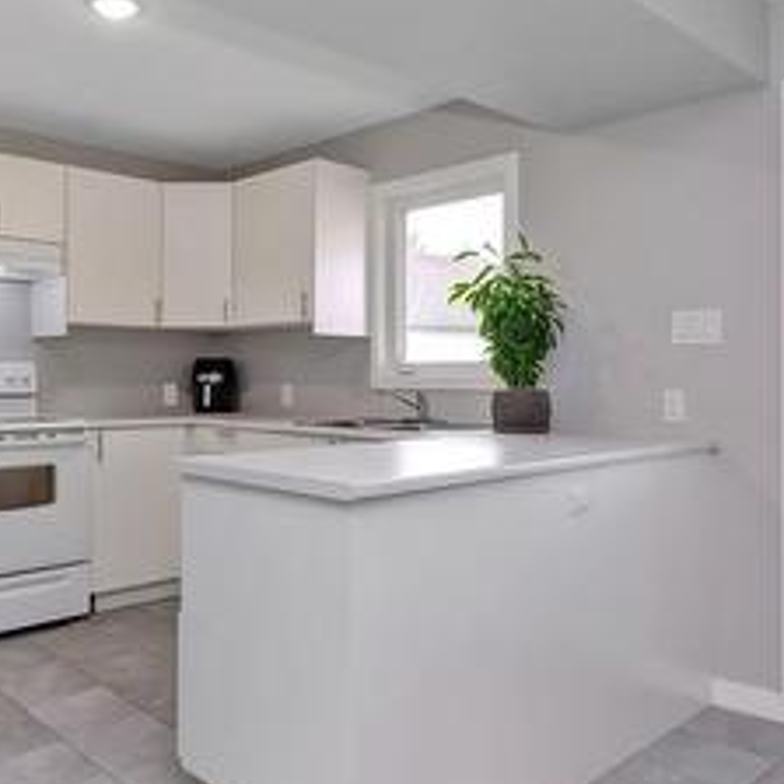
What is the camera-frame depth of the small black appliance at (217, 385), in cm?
468.0
